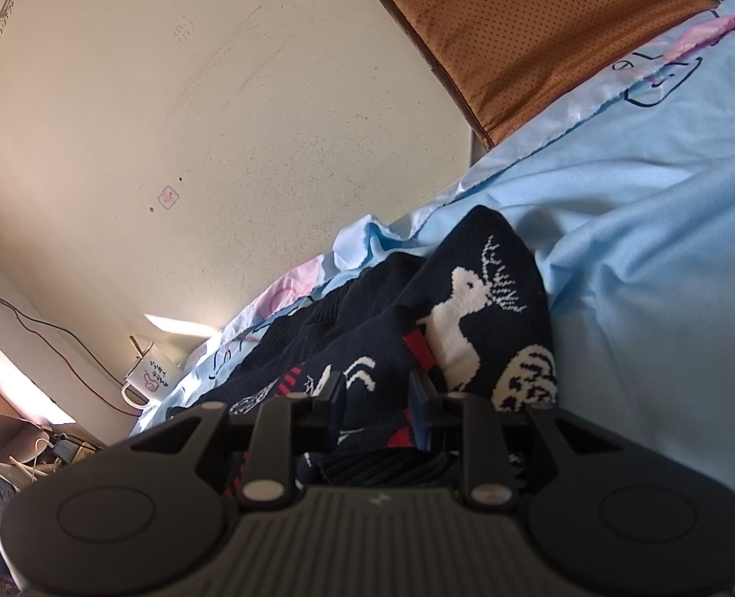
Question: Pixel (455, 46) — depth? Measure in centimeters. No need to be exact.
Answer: Depth: 29 centimetres.

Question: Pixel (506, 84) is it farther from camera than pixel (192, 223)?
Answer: no

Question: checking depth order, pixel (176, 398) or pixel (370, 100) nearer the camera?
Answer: Pixel (370, 100) is closer.

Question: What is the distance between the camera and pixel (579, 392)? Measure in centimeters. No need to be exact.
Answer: Roughly 11 centimetres from the viewpoint.

